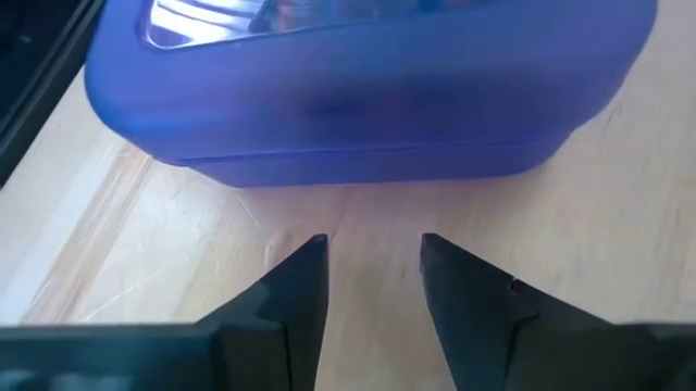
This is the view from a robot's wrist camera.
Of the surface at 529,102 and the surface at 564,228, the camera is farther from the surface at 564,228.
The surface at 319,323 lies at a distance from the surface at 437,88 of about 5.8 centimeters.
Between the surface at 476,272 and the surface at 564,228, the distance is 4.1 centimeters.
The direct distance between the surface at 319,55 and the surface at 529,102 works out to 4.3 centimeters.
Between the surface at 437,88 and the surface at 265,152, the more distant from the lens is the surface at 265,152.
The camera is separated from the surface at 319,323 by 8.3 centimeters.
